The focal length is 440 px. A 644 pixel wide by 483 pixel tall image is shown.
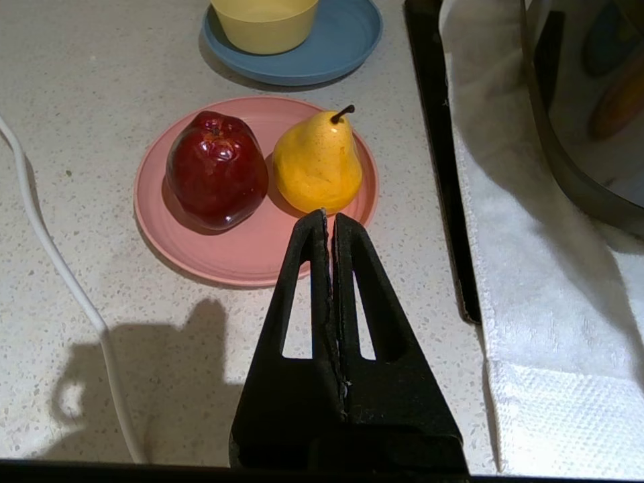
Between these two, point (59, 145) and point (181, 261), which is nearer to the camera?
point (181, 261)

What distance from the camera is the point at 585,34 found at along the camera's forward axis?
299mm

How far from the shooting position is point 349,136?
0.982ft

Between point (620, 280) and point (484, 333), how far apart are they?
0.393 ft

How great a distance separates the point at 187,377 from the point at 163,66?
12.89 inches

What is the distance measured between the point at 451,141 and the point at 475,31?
0.533 ft

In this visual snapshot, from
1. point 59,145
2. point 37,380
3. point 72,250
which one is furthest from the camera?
point 59,145

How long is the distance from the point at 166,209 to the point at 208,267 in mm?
61

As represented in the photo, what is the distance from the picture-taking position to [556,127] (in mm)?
339

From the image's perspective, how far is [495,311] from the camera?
32.0cm

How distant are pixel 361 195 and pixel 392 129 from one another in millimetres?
101

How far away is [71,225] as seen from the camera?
323 mm

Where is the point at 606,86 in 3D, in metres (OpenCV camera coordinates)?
(0.177, -0.097, 0.290)

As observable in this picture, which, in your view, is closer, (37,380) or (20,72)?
(37,380)

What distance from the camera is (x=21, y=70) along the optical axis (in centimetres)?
41.4

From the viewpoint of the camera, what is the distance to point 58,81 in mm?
411

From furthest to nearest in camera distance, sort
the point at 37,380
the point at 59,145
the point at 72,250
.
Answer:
the point at 59,145 → the point at 72,250 → the point at 37,380

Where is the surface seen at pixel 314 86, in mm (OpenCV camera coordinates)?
(-9, -159, 452)

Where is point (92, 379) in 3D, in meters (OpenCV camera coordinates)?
(-0.147, 0.088, 0.264)

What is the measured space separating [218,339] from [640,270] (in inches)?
12.50

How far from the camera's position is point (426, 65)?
48.3 cm

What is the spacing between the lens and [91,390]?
0.854ft

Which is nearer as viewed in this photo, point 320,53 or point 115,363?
point 115,363
